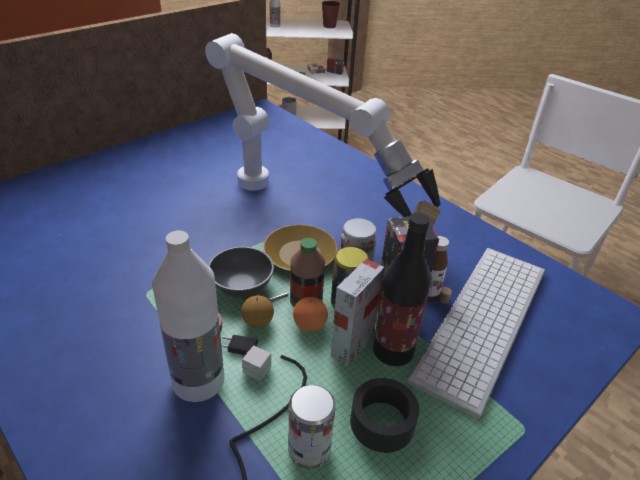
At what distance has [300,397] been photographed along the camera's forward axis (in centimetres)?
76.5

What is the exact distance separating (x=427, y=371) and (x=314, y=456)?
263mm

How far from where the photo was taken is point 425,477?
0.809m

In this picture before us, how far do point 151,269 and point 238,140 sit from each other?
0.586 m

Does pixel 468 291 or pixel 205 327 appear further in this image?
pixel 468 291

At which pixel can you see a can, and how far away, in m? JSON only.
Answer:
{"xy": [310, 426], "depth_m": 0.738}

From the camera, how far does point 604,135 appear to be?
1.984 m

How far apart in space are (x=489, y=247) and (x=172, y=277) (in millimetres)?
784

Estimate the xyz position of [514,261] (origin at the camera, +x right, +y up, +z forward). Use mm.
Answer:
(428, -47, 1191)

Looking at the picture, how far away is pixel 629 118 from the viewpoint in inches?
74.92

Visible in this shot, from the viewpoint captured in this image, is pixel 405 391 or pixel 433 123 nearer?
pixel 405 391

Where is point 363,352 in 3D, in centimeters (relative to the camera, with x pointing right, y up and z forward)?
(7.9, -20.6, 99.0)

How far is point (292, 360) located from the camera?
3.148ft

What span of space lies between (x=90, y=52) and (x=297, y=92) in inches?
22.90

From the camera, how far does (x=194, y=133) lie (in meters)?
1.613

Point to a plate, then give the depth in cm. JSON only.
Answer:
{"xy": [290, 243], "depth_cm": 122.0}

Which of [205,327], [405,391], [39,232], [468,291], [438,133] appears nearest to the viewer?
[205,327]

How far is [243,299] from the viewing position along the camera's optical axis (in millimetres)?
1081

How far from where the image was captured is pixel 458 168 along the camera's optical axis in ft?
10.243
